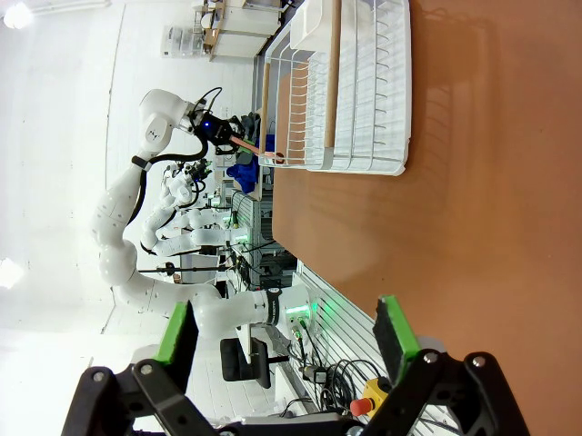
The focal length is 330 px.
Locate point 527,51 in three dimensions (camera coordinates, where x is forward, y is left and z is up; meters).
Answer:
(0.264, -0.266, 0.195)

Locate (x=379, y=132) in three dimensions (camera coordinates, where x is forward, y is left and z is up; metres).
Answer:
(0.585, -0.164, 0.173)

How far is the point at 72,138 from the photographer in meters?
3.223

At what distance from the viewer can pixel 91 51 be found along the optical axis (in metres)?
3.094

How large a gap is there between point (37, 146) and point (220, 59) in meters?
2.546

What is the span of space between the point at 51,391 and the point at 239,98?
12.878 ft

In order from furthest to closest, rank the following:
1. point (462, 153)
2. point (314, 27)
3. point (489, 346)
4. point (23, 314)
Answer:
point (23, 314), point (314, 27), point (462, 153), point (489, 346)

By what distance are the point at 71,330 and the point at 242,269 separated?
2706mm

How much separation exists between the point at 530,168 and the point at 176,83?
404.1 centimetres

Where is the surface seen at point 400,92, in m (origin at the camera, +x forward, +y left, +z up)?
(0.512, -0.186, 0.226)

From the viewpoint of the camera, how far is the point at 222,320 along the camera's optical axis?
0.942 meters

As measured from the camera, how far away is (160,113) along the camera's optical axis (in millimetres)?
799

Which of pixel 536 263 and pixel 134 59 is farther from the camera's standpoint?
pixel 134 59

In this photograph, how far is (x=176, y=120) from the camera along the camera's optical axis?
827mm

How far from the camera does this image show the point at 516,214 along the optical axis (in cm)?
31.0

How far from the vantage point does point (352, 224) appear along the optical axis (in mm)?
706

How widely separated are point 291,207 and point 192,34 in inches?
139.11

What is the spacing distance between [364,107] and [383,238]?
27.4 cm

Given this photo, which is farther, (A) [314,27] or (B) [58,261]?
(B) [58,261]

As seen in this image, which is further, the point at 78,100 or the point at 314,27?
the point at 78,100

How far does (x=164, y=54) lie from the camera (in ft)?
11.298

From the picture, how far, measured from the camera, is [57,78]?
3.003 m

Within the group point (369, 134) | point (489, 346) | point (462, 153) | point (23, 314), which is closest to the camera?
point (489, 346)
